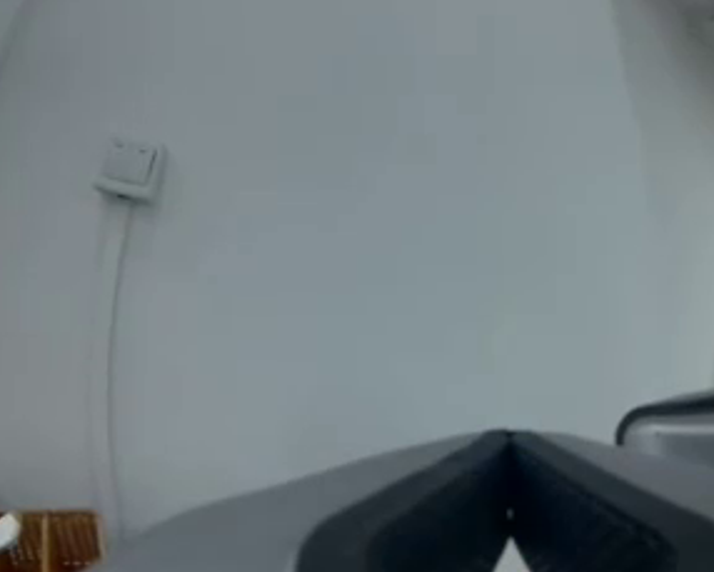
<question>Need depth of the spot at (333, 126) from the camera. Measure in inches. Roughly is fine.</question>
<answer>26 inches</answer>
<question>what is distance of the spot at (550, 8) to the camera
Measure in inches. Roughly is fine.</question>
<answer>29 inches</answer>
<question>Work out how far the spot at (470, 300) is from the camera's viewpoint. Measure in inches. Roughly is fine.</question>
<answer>30 inches</answer>
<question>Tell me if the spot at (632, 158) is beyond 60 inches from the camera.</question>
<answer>no</answer>
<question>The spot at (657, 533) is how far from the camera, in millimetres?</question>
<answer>49 millimetres</answer>
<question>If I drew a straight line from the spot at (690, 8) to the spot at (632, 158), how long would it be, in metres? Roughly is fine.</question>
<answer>0.93 metres</answer>
